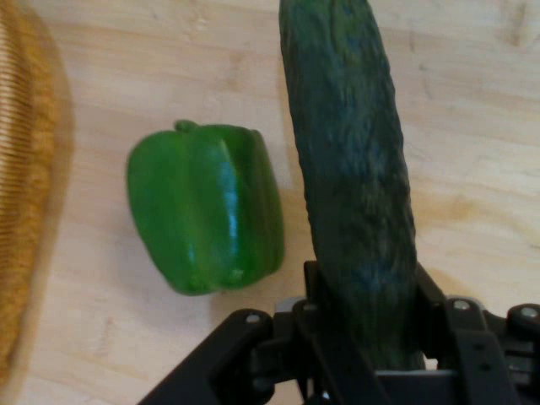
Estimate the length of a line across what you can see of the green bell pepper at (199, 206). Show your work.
Real span ≈ 7.3 cm
Opposite edges: (134, 222), (278, 189)
Apparent span = √((278 - 134)² + (222 - 189)²) = 148 px
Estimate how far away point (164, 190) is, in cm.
23.4
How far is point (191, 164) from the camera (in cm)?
23.0
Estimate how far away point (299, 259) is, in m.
0.270
